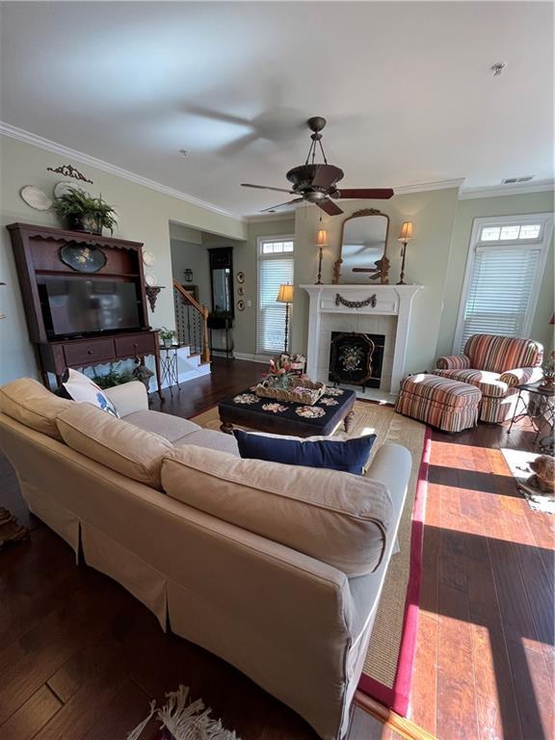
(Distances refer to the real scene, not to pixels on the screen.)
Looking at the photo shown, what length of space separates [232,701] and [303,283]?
4492mm

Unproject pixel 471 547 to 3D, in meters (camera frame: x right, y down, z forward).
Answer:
(1.13, 1.03, 1.72)

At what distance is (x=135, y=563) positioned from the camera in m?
1.26

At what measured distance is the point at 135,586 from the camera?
129cm

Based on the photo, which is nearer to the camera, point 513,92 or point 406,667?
point 406,667

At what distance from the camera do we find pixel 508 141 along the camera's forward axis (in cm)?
269

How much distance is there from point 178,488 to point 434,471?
2230 mm

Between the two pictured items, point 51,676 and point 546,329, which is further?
point 546,329

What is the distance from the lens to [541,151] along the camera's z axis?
113 inches

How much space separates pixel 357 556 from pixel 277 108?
2860mm

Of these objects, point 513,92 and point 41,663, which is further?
point 513,92

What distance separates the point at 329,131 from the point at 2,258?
3176mm

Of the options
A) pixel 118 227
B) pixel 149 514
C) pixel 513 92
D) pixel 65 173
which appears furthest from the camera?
pixel 118 227

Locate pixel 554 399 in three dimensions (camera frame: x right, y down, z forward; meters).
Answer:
(2.73, 0.29, 2.92)

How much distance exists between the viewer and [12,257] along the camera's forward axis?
9.23 ft

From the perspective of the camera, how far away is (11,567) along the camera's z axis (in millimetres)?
1543

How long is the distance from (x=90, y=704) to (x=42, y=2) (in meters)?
3.04

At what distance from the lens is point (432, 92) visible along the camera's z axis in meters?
2.05

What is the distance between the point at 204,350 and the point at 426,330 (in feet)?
11.7

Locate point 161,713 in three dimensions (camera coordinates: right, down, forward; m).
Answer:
(-0.39, 1.17, 1.01)

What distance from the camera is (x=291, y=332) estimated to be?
17.5 ft

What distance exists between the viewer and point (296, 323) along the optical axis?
500 centimetres

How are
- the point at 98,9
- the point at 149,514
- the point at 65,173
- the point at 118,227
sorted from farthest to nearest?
the point at 118,227 → the point at 65,173 → the point at 98,9 → the point at 149,514
